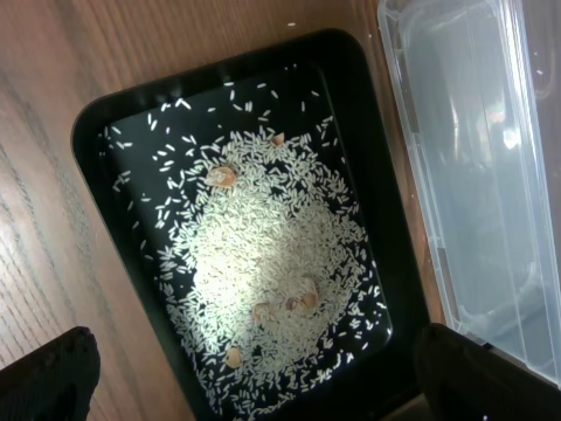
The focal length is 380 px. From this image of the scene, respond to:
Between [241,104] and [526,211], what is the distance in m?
0.301

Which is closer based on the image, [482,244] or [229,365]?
[229,365]

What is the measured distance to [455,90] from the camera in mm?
327

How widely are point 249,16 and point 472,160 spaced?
0.227 metres

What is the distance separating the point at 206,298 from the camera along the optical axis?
27.0 centimetres

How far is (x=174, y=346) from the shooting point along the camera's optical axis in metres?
0.264

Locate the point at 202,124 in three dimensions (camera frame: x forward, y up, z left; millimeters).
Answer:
(253, 58, 53)

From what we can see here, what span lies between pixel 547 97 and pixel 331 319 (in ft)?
0.986

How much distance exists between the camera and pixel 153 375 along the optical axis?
0.868ft

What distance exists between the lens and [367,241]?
0.318 metres

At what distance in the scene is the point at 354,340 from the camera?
0.327m

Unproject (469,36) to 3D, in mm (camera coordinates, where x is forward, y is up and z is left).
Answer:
(324, 144, -156)

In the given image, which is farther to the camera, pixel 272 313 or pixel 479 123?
pixel 479 123

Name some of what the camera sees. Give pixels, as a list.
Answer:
- clear container [496,176]

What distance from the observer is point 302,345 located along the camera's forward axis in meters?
0.306

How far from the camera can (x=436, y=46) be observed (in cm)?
31.4

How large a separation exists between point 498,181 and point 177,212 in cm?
29.1

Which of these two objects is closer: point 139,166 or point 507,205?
point 139,166
